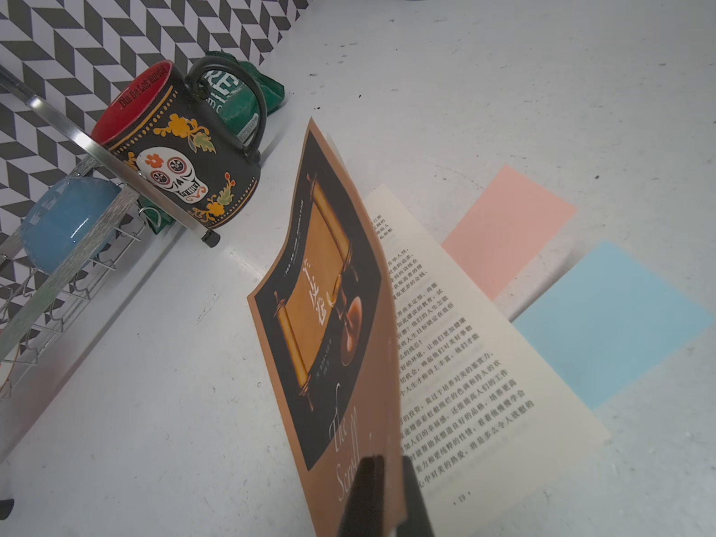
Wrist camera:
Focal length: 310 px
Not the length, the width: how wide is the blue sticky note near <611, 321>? 6.7 centimetres
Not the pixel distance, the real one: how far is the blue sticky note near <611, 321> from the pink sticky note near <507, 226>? 7.4 centimetres
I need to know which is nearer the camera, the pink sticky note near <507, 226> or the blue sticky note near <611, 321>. the blue sticky note
